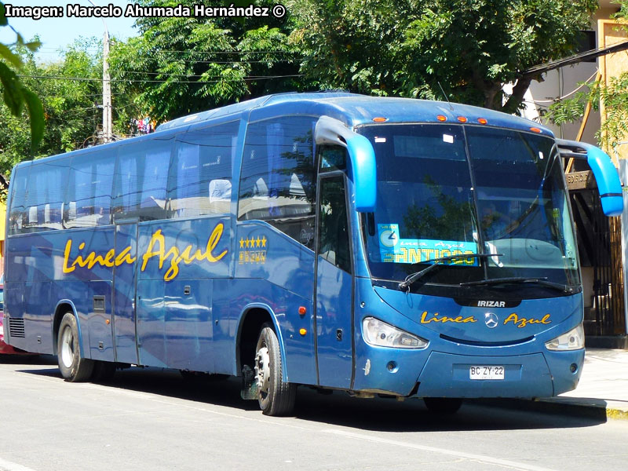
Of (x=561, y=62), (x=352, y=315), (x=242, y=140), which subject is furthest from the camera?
(x=561, y=62)

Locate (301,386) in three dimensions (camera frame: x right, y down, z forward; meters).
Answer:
(-0.18, 2.25, 14.66)

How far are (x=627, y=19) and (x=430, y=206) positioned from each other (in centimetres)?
774

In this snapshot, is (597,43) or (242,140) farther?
(597,43)

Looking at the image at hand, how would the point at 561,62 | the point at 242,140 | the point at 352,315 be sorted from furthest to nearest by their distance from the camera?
the point at 561,62, the point at 242,140, the point at 352,315

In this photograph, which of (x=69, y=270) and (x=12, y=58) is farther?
(x=69, y=270)

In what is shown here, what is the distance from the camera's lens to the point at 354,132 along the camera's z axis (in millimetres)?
9320

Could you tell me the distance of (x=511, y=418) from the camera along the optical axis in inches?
435

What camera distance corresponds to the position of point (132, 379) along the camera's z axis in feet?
55.4

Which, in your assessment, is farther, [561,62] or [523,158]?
[561,62]

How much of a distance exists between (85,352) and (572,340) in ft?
26.9

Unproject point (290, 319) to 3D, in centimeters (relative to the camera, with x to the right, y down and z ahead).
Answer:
(-24, 88, 1022)

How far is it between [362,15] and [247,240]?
7.59 meters

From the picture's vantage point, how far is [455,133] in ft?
32.3

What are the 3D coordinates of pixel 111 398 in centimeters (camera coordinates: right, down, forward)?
(-267, 215, 1298)

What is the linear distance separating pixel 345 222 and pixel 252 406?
12.4 feet

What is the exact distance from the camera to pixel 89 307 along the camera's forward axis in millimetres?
15148

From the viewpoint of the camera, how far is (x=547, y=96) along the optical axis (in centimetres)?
2608

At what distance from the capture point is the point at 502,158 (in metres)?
9.94

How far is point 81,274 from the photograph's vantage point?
1545cm

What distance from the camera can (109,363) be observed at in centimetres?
1574

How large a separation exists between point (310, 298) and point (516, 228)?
2161 mm

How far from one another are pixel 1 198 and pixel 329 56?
2477 cm
